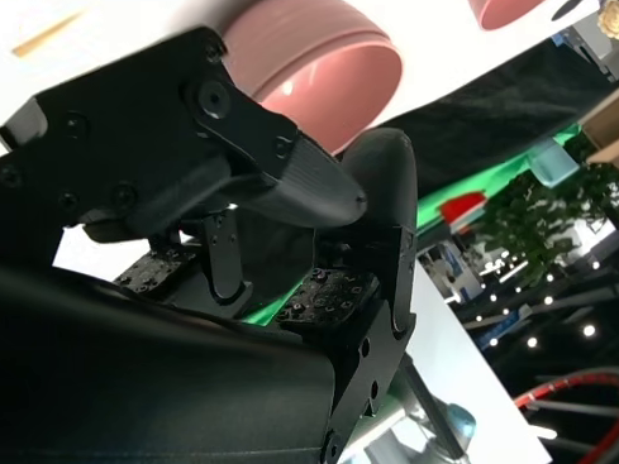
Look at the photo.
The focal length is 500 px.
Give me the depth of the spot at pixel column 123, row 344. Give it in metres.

0.064 metres.

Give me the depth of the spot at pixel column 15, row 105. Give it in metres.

0.262 metres.

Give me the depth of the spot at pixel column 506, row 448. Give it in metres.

2.039 metres.

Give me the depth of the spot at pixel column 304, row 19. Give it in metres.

0.266 metres.

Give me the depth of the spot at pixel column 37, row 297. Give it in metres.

0.060 metres.

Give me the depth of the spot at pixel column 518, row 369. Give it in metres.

5.590 metres.

